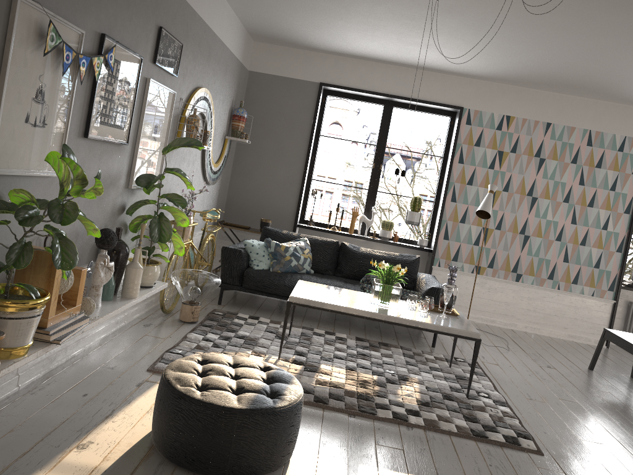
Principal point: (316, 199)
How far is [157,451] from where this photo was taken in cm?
259

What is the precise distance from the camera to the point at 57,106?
2.80 meters

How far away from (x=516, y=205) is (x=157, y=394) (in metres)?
5.42

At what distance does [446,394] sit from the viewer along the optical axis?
4.01m

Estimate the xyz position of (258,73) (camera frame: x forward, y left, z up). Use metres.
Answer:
(7.03, 0.75, 1.63)

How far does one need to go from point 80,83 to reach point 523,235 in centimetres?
558

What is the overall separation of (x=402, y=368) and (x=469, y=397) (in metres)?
0.61

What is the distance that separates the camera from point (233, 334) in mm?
4512

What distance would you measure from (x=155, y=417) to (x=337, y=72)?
5212 millimetres

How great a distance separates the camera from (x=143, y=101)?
3905 millimetres

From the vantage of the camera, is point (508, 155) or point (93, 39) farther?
point (508, 155)

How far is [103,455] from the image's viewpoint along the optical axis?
8.10ft

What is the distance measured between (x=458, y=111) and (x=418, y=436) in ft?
15.2

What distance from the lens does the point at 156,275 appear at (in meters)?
4.01

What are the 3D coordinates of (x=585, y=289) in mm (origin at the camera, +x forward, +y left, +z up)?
(6828, -3353, -1111)

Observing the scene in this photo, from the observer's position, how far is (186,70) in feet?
15.5

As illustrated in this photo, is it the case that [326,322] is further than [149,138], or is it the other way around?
[326,322]

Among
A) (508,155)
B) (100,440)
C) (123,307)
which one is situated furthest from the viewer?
(508,155)

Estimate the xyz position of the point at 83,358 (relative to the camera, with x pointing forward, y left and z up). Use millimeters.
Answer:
(3506, 1492, -1014)

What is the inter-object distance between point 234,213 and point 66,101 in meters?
4.27

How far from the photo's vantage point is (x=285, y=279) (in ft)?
17.8

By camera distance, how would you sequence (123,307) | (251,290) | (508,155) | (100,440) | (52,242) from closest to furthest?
(52,242) → (100,440) → (123,307) → (251,290) → (508,155)
